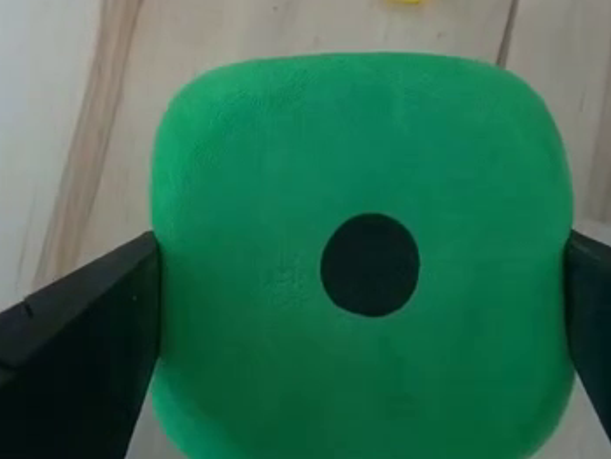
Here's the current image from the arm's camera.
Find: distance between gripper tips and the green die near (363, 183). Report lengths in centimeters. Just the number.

2

